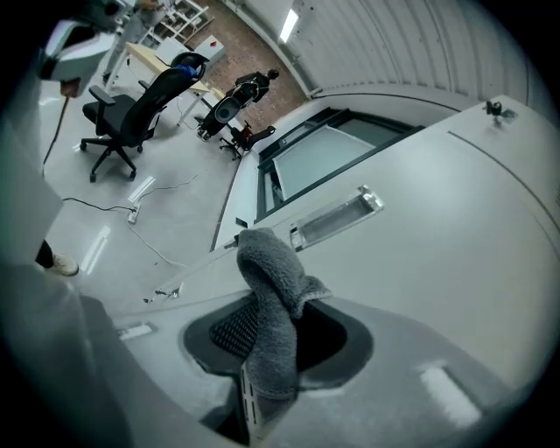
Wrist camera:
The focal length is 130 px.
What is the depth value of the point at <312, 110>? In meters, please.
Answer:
2.742
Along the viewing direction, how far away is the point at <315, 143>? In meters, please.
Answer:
2.062
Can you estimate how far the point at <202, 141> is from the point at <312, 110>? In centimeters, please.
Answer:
278.3
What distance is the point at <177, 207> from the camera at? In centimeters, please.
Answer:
113.1
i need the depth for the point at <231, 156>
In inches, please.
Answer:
106.8
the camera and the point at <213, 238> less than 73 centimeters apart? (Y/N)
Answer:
N.
